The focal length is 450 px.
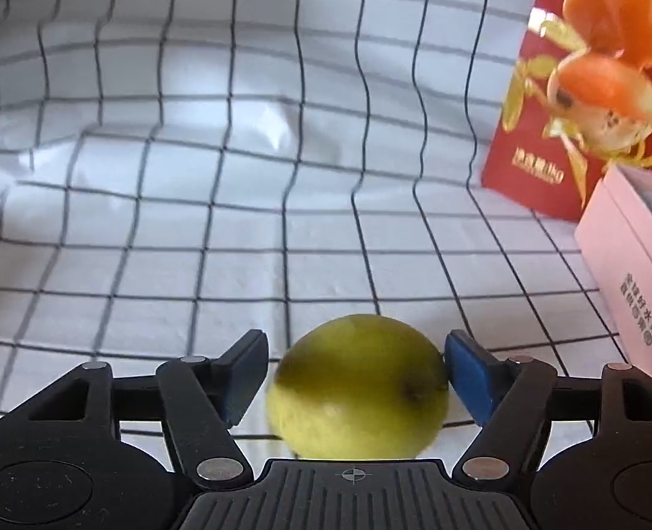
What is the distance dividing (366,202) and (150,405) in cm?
24.1

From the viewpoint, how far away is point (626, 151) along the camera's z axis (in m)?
0.263

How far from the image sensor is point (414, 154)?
1.038ft

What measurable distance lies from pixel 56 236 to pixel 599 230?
355mm

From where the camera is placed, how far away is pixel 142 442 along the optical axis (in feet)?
0.543

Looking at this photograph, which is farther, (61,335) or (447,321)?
(447,321)

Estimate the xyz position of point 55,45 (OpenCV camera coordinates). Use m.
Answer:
(-0.194, -0.148, 0.248)

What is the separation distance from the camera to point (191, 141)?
10.42 inches

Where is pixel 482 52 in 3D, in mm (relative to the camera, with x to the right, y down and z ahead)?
(125, -170, 318)

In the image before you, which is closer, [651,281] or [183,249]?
[651,281]

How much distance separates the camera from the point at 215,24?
288 mm

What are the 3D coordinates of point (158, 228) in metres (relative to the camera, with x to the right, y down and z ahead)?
(-0.104, -0.021, 0.267)

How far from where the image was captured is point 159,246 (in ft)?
0.846

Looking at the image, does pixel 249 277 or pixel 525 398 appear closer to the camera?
pixel 525 398

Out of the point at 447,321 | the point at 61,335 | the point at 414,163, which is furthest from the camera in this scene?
the point at 414,163

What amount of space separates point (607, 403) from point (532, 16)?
0.924 feet

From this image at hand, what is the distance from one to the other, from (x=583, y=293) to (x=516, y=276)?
0.049 meters

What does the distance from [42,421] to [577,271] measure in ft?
1.015

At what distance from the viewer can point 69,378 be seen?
85 millimetres

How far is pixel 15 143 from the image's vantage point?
0.255 metres

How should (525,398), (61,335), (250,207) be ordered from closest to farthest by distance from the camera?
(525,398), (61,335), (250,207)

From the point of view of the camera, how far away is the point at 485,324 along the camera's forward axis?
0.779 ft

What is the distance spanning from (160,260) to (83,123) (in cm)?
11.6
